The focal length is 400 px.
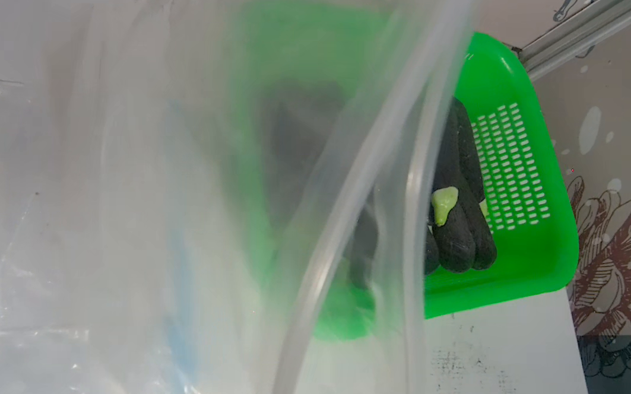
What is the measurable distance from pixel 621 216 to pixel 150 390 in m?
0.647

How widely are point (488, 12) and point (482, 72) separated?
8.43 inches

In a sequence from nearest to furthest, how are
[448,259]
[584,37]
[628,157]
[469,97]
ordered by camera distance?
1. [448,259]
2. [469,97]
3. [628,157]
4. [584,37]

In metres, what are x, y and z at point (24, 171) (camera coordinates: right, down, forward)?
(-0.229, -0.019, 0.285)

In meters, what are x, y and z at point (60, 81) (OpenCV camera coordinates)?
(-0.220, -0.093, 0.319)

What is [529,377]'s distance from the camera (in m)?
0.515

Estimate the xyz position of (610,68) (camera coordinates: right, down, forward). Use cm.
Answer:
(42.1, -17.3, 66.3)

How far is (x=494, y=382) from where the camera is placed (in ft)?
1.588

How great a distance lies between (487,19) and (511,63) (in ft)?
0.713

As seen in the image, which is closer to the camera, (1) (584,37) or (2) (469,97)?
(2) (469,97)

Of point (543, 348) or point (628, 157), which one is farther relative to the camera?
point (628, 157)

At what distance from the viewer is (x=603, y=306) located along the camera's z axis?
2.050ft

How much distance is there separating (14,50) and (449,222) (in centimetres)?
43.9

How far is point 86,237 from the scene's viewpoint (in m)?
0.296

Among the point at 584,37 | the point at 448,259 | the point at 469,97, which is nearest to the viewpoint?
the point at 448,259

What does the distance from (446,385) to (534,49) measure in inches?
22.04

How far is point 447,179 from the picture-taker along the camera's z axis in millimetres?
450

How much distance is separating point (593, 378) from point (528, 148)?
35.7cm

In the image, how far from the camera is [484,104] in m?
0.526

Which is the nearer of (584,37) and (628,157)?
(628,157)

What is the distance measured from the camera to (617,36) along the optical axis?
0.663m

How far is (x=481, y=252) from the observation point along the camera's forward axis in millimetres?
459

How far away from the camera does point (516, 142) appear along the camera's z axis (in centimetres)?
49.8
